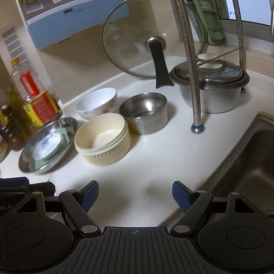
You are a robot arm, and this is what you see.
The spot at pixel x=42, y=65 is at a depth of 398 mm.
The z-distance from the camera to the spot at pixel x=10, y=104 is 437 mm.
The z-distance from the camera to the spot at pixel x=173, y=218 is 207 mm.
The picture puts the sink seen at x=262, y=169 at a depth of 334 mm.
